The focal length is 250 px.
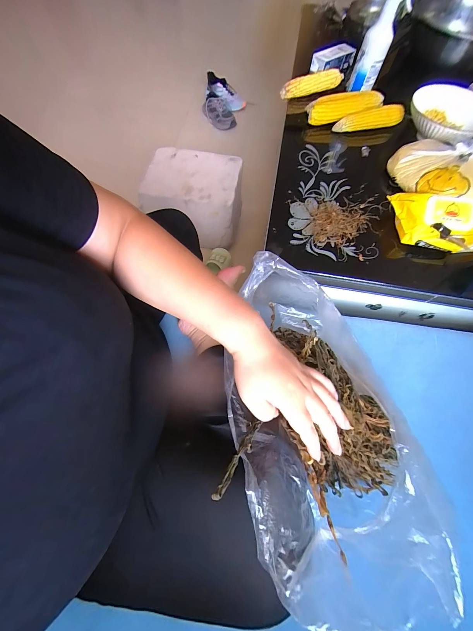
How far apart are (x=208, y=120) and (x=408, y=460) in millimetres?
1848

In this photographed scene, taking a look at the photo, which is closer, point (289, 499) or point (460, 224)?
point (289, 499)

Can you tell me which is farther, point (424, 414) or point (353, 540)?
point (424, 414)

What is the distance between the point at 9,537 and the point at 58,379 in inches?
3.36

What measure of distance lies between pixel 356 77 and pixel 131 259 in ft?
2.712

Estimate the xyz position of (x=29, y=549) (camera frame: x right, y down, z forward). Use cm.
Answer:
(-11.7, 13.3, 14.3)

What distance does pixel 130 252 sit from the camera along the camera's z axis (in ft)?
0.904

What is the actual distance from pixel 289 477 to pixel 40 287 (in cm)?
29.7

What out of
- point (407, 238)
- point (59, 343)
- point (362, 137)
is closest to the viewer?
point (59, 343)

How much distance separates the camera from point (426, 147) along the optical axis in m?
0.567

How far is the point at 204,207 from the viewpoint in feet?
2.812

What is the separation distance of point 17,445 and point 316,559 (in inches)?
11.35

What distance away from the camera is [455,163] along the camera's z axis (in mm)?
517

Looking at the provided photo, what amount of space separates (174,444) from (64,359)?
0.601 feet

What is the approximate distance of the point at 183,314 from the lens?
295 mm

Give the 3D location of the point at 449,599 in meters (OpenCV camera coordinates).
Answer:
(0.155, 0.207, 0.183)

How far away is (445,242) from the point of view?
1.612 ft

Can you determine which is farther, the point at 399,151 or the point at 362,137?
the point at 362,137

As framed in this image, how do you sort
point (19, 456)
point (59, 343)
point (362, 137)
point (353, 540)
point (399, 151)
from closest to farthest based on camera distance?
point (19, 456)
point (59, 343)
point (353, 540)
point (399, 151)
point (362, 137)

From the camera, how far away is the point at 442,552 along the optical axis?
191mm

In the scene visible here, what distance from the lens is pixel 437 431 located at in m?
0.429

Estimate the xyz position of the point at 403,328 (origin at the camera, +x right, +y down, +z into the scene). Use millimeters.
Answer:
(343, 27, 515)

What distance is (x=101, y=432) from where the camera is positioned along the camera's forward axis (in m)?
0.196
